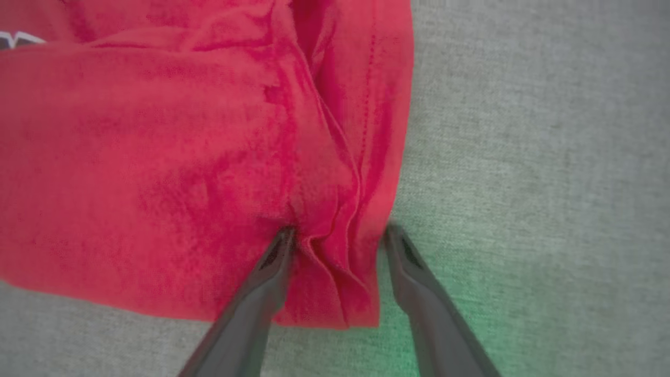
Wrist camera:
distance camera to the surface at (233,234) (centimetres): 10
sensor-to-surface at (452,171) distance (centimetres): 10
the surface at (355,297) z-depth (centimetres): 9
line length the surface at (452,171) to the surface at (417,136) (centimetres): 2
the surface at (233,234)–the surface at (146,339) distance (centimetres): 6
